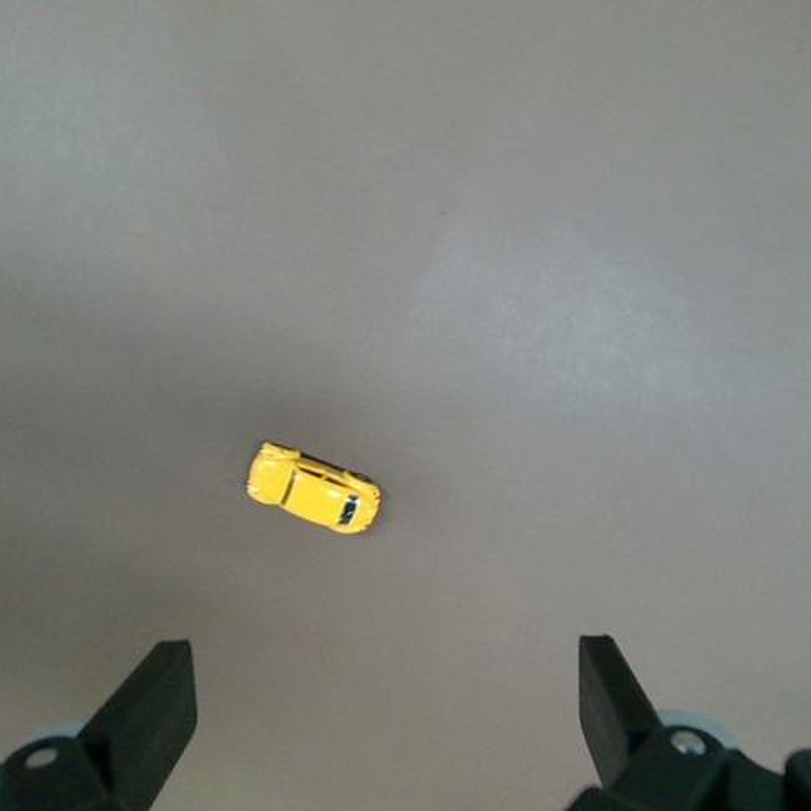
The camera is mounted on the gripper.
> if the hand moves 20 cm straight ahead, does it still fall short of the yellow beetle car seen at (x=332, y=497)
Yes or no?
yes
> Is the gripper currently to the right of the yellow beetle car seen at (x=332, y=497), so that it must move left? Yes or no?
yes
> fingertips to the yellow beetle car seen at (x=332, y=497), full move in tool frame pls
left 6.2 cm, then down 4.8 cm, then forward 33.5 cm
